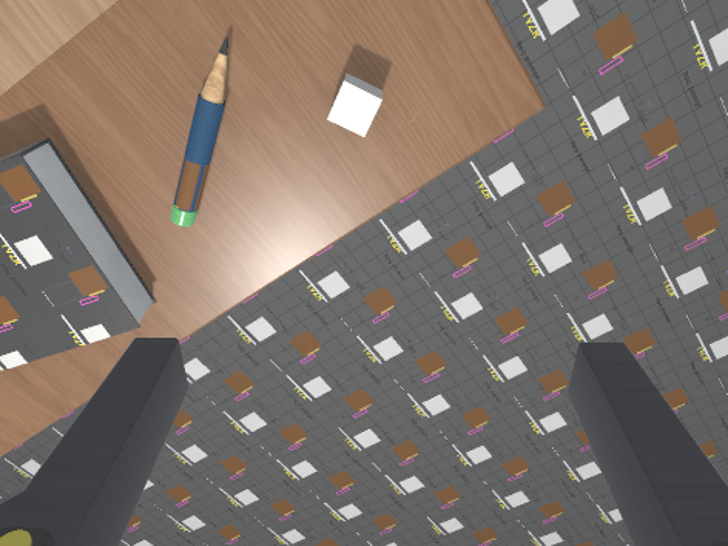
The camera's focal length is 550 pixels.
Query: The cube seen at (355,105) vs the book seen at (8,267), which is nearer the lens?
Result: the cube
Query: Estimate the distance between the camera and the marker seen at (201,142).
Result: 0.311m
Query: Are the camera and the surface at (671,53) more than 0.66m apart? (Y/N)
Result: Y
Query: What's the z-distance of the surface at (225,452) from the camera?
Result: 1.597m
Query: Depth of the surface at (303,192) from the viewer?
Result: 0.340m
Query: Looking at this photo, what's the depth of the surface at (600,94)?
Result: 1.062m
